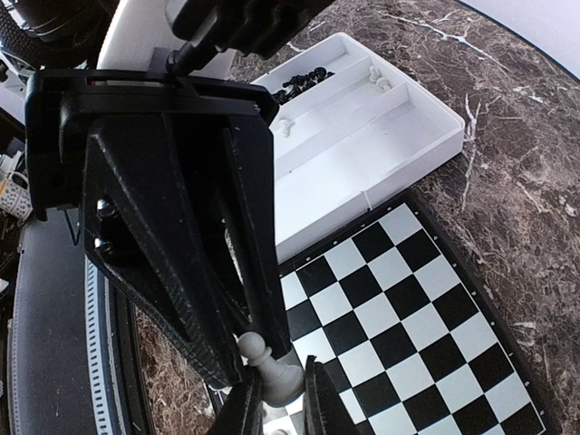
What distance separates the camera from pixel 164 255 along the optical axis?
73 millimetres

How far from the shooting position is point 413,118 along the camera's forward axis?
0.341 m

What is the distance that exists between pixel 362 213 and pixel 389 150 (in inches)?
3.40

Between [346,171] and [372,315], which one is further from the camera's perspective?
[346,171]

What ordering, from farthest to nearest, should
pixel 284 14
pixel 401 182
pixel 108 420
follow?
pixel 108 420
pixel 401 182
pixel 284 14

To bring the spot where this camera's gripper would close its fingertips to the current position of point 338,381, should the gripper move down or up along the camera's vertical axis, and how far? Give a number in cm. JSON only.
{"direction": "down", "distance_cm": 9.0}

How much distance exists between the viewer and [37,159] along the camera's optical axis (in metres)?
0.081

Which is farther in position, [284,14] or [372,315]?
[372,315]

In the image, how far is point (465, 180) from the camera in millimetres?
288

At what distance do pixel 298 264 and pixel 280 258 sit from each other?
2.1cm

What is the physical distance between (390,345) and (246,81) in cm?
48.3

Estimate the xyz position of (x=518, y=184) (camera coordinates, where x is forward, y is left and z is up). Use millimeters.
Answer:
(259, -248, 36)

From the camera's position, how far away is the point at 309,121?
40.7 cm

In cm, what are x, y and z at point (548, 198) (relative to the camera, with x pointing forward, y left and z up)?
(23.7, -27.5, 2.0)

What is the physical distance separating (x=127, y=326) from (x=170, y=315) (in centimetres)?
37.1

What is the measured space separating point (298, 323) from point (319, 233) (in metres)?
0.092

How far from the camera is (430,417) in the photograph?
197mm

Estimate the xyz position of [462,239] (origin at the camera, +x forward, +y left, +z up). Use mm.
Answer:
(266, -175, -21)

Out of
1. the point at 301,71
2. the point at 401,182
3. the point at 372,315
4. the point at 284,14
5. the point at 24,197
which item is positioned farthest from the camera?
the point at 24,197

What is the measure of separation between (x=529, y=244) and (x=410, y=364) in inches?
6.40

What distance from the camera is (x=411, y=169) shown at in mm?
288

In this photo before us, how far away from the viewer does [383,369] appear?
0.761ft

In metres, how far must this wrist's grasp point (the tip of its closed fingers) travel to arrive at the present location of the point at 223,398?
0.229

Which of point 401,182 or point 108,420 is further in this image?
point 108,420

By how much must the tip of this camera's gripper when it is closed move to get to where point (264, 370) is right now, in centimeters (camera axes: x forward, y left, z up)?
(-1.1, 0.5, 0.8)

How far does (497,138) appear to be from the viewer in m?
0.289

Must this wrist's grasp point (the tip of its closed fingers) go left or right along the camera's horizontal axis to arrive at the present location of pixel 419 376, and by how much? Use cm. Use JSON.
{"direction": "right", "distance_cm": 11.3}
